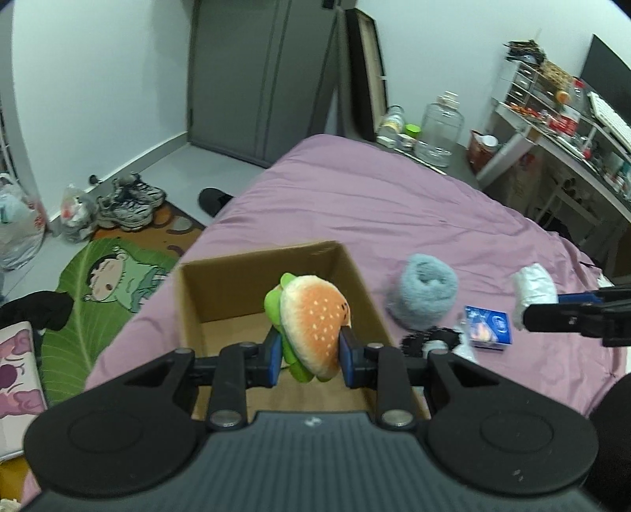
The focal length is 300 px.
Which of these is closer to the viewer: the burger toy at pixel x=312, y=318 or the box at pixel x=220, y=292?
burger toy
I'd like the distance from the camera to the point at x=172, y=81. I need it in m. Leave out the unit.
1.135
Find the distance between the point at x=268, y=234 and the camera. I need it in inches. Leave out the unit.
16.2
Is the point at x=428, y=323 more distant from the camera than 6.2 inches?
yes
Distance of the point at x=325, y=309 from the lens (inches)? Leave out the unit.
5.9
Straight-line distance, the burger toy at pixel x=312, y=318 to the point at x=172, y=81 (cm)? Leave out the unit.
153.0
